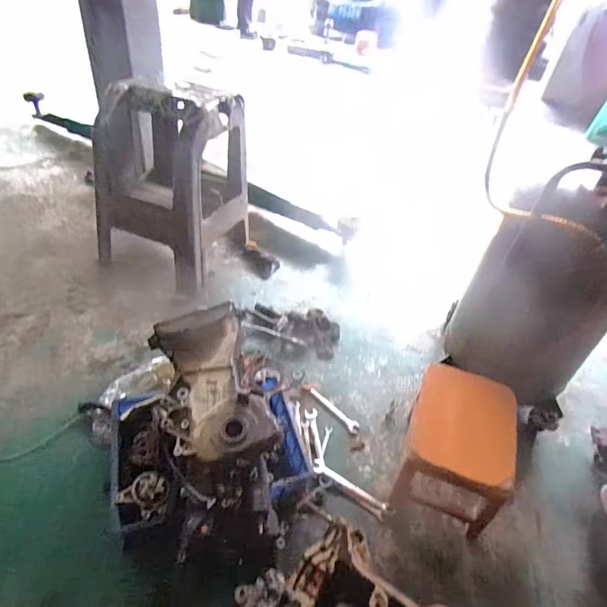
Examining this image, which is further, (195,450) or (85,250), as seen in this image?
(85,250)

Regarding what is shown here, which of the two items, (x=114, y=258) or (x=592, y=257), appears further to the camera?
(x=114, y=258)

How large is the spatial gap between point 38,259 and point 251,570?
1391 mm

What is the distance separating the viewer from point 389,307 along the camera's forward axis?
1.645 meters

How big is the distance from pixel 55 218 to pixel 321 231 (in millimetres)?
1111

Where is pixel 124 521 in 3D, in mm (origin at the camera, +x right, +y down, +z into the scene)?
(-366, 445, 873)

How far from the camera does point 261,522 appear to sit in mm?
848

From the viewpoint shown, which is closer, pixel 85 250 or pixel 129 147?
pixel 129 147

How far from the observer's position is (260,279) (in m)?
1.637

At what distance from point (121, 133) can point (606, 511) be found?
172.9cm

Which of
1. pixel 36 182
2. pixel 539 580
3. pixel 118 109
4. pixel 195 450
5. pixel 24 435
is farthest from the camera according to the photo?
pixel 36 182

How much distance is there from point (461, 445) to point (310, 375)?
1.710 ft

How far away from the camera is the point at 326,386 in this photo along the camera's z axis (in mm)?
1304

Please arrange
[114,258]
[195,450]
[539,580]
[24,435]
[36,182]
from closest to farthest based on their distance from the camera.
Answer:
[195,450], [539,580], [24,435], [114,258], [36,182]

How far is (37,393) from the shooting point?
112.6 cm

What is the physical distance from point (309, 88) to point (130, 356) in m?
1.162

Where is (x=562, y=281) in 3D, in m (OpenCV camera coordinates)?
(0.695, -0.058, 1.146)

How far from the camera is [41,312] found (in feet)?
4.523

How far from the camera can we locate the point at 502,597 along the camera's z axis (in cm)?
94.7

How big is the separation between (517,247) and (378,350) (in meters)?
0.515

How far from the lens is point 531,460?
112.8 centimetres

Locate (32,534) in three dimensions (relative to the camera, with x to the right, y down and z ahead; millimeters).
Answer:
(-626, 534, 989)

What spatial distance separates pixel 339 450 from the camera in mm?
1156
